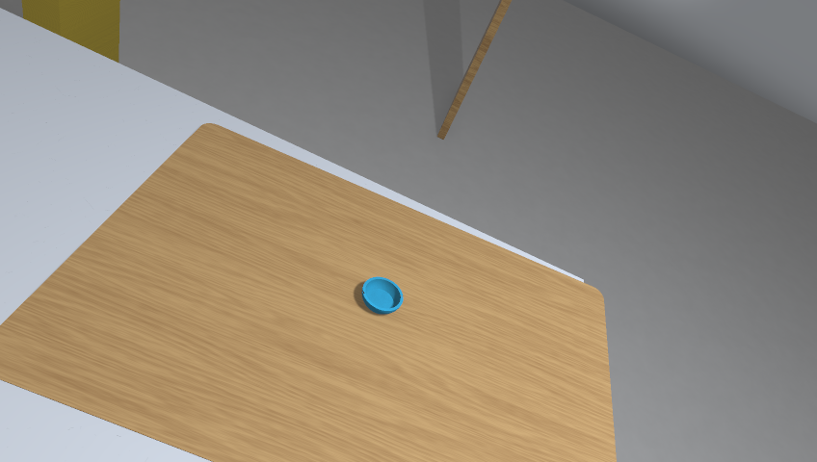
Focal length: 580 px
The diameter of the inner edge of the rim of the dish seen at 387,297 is 4.5 cm.
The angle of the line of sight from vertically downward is 50 deg.
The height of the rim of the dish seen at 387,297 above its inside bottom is 1.3 cm.
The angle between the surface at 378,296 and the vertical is 90 deg.
